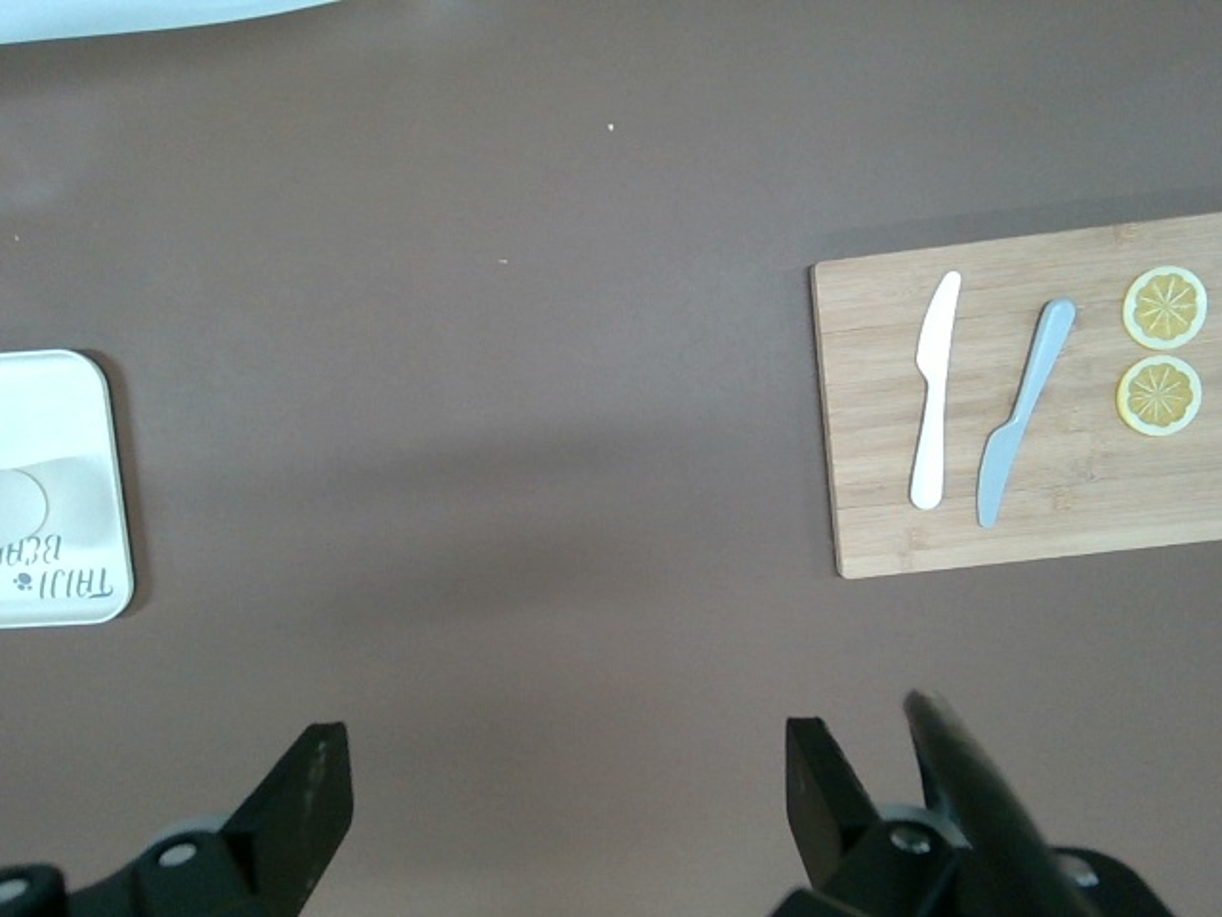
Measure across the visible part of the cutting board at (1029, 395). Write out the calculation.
True span ≈ 23.7 cm
Opposite edges: (1013, 239), (1046, 556)
Apparent span = √((1046 − 1013)² + (556 − 239)²) = 319 px
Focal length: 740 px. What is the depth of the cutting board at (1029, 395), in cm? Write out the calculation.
Distance from the camera = focal length × true span ÷ apparent span = 740 × 23.7 ÷ 319 = 55.0 cm
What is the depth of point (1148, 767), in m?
0.578
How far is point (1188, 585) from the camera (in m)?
0.564
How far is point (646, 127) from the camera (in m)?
0.546
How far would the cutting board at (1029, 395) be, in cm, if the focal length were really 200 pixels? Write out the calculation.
Distance from the camera = focal length × true span ÷ apparent span = 200 × 23.7 ÷ 319 = 14.9 cm
